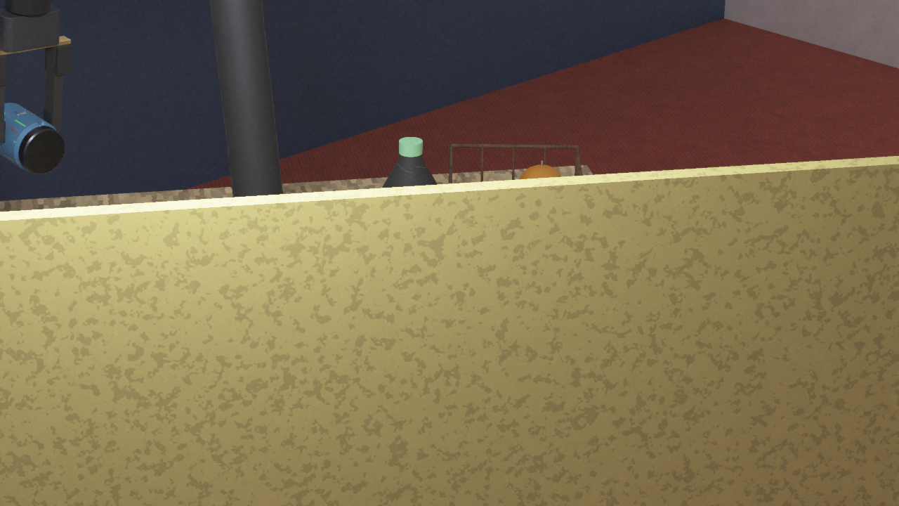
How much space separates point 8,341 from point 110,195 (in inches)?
56.53

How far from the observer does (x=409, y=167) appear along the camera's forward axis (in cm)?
261.6

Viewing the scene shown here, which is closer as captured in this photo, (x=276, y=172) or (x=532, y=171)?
(x=276, y=172)

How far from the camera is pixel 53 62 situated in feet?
8.984

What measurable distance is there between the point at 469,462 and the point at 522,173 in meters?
1.281

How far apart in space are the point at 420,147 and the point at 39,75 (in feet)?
8.463

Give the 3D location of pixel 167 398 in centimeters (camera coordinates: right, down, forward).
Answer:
(-25.8, 13.3, 189.5)

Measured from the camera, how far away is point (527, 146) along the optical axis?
3251mm

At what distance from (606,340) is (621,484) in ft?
0.526

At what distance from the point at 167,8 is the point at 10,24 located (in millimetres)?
2573

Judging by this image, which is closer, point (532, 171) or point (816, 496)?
point (816, 496)

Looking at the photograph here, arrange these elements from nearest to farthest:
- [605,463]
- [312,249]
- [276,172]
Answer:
[312,249] < [605,463] < [276,172]

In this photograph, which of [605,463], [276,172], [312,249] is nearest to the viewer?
[312,249]

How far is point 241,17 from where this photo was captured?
92.40 inches

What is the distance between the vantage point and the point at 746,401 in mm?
2013

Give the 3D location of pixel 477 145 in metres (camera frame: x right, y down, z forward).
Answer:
(0.045, -0.170, 3.252)

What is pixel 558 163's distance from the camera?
561.9cm

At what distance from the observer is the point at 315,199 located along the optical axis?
184.7 cm

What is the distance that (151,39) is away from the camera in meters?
5.197

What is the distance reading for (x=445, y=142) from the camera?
5.758m

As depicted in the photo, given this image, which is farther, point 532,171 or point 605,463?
point 532,171

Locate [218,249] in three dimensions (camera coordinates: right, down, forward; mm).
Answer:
(-206, -3, 1845)

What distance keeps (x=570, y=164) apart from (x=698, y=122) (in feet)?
1.669
